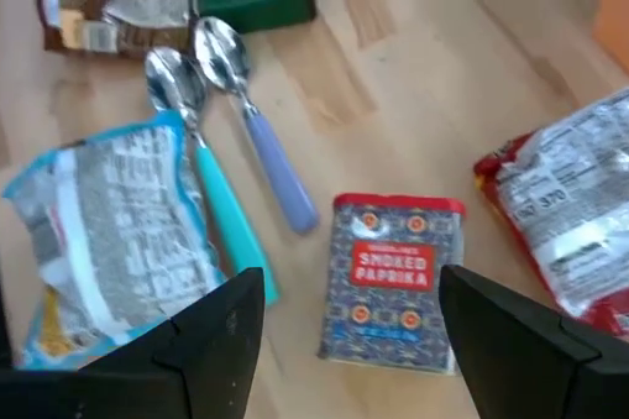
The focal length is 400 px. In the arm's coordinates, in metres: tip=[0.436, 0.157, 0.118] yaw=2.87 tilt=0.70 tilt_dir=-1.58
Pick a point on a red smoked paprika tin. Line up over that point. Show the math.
Red smoked paprika tin: at (393, 278)
Spot straight below the gripper: (382, 313)
Error right in the image ≈ 0.005 m
Error up in the image ≈ 0.016 m
Image right, in the arm's axes = (cos(yaw), sin(yaw)) = (cos(2.87), sin(2.87)) = (-0.963, 0.268)
Image up, in the arm's axes = (-sin(yaw), cos(yaw)) = (-0.268, -0.963)
Move = error right × image right + error up × image up = 0.005 × (-0.963, 0.268) + 0.016 × (-0.268, -0.963) = (-0.009, -0.014) m
Target = tip + move = (0.436, 0.157) + (-0.009, -0.014) = (0.427, 0.143) m
Length of the move = √((-0.009)² + (-0.014)²) = 0.017 m
Lined up before moving (within 0.02 m)? 0.017 < 0.02, so yes
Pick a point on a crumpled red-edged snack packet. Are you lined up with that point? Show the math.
Crumpled red-edged snack packet: at (616, 215)
Spot straight below the gripper: (382, 313)
Error right in the image ≈ 0.111 m
Error up in the image ≈ 0.045 m
Image right, in the arm's axes = (cos(yaw), sin(yaw)) = (cos(2.87), sin(2.87)) = (-0.963, 0.268)
Image up, in the arm's axes = (-sin(yaw), cos(yaw)) = (-0.268, -0.963)
Move = error right × image right + error up × image up = 0.111 × (-0.963, 0.268) + 0.045 × (-0.268, -0.963) = (-0.119, -0.014) m
Target = tip + move = (0.436, 0.157) + (-0.119, -0.014) = (0.317, 0.143) m
Length of the move = √((-0.119)² + (-0.014)²) = 0.120 m
Lined up (within 0.02 m)? 0.120 ≥ 0.02, so no
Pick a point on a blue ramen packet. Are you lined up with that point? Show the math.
Blue ramen packet: at (116, 252)
Spot straight below the gripper: (382, 313)
Error right in the image ≈ -0.127 m
Error up in the image ≈ 0.029 m
Image right, in the arm's axes = (cos(yaw), sin(yaw)) = (cos(2.87), sin(2.87)) = (-0.963, 0.268)
Image up, in the arm's axes = (-sin(yaw), cos(yaw)) = (-0.268, -0.963)
Move = error right × image right + error up × image up = -0.127 × (-0.963, 0.268) + 0.029 × (-0.268, -0.963) = (0.115, -0.062) m
Target = tip + move = (0.436, 0.157) + (0.115, -0.062) = (0.551, 0.095) m
Length of the move = √(0.115² + (-0.062)²) = 0.131 m
Lined up (within 0.02 m)? 0.131 ≥ 0.02, so no
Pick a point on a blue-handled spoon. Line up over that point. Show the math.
Blue-handled spoon: at (257, 137)
Spot straight below the gripper: (382, 313)
Error right in the image ≈ -0.079 m
Error up in the image ≈ 0.115 m
Image right, in the arm's axes = (cos(yaw), sin(yaw)) = (cos(2.87), sin(2.87)) = (-0.963, 0.268)
Image up, in the arm's axes = (-sin(yaw), cos(yaw)) = (-0.268, -0.963)
Move = error right × image right + error up × image up = -0.079 × (-0.963, 0.268) + 0.115 × (-0.268, -0.963) = (0.045, -0.132) m
Target = tip + move = (0.436, 0.157) + (0.045, -0.132) = (0.481, 0.025) m
Length of the move = √(0.045² + (-0.132)²) = 0.139 m
Lined up before moving (within 0.02 m)? 0.139 ≥ 0.02, so no
